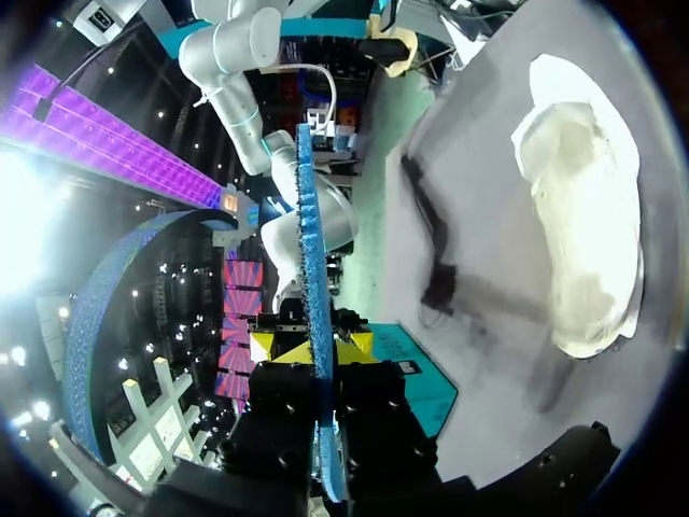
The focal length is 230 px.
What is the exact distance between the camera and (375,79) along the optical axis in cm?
338.3

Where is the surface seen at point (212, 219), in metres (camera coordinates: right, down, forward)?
(-3.263, -1.016, 5.292)

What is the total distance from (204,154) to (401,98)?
5268 millimetres

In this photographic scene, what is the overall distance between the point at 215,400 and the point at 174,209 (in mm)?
5864

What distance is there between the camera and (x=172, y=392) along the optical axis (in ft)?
12.275

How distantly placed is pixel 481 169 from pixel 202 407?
26.128ft

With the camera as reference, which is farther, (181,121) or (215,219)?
(215,219)

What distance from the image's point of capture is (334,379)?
8.0 centimetres

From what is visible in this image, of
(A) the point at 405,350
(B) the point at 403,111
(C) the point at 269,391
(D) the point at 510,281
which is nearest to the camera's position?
(C) the point at 269,391

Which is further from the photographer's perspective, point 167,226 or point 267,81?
point 267,81

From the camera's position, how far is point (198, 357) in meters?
5.448

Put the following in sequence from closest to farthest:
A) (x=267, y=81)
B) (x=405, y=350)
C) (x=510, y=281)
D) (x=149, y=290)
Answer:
1. (x=510, y=281)
2. (x=405, y=350)
3. (x=149, y=290)
4. (x=267, y=81)

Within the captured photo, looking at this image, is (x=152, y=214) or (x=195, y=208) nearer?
(x=152, y=214)

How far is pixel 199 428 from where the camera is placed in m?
4.606

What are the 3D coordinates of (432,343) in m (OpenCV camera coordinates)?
(0.212, 0.190, 0.454)

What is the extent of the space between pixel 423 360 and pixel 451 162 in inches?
17.02

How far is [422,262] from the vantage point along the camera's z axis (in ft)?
1.792

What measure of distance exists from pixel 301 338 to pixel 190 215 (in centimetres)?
563.8

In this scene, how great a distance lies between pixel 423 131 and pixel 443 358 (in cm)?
55.6

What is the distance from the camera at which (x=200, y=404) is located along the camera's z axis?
4932mm

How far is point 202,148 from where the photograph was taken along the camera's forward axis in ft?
16.077

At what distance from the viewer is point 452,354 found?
0.368 meters

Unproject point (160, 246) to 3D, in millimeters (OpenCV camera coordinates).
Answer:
(-3794, -255, 3835)
